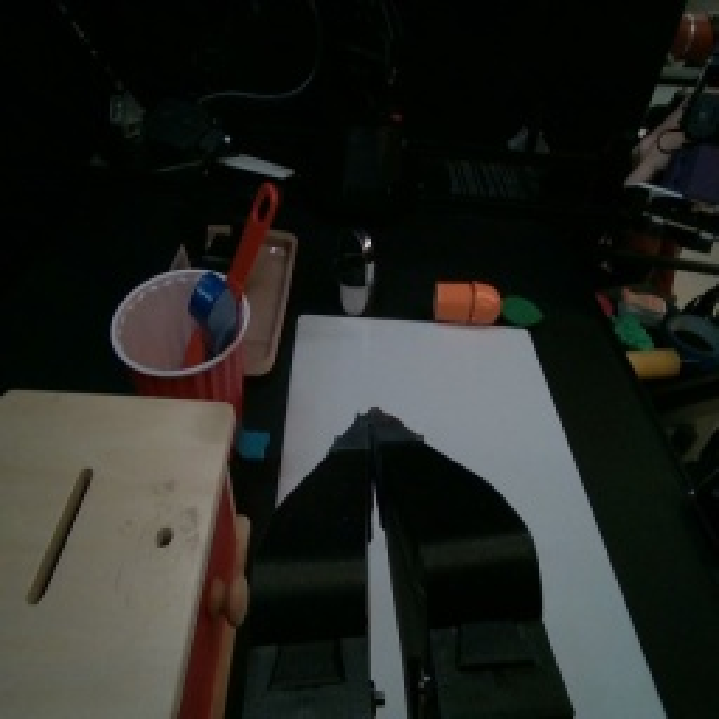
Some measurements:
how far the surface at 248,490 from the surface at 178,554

Approximately 14.2 centimeters

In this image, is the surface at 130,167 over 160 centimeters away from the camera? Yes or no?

No

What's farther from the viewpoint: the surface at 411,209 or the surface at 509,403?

The surface at 411,209

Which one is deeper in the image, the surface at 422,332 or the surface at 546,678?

The surface at 422,332

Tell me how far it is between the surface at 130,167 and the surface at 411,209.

Approximately 49.6 centimeters

